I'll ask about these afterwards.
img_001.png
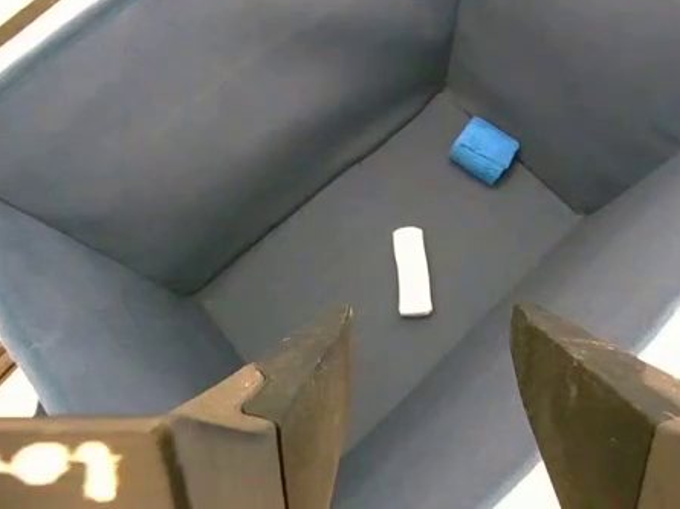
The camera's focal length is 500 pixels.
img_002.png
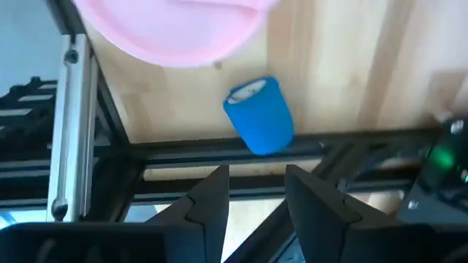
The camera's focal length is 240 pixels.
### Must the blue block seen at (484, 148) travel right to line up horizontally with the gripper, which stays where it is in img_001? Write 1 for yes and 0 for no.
0

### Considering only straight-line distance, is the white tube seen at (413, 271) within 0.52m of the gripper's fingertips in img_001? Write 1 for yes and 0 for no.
1

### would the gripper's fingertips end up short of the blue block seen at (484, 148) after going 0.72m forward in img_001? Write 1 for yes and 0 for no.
0

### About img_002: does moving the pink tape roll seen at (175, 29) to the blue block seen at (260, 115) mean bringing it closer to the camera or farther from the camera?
Farther

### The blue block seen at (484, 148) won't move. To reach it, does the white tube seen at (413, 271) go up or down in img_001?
Up

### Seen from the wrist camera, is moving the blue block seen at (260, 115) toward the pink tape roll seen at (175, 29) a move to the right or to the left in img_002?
Left

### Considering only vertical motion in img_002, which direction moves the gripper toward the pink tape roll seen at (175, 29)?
Up

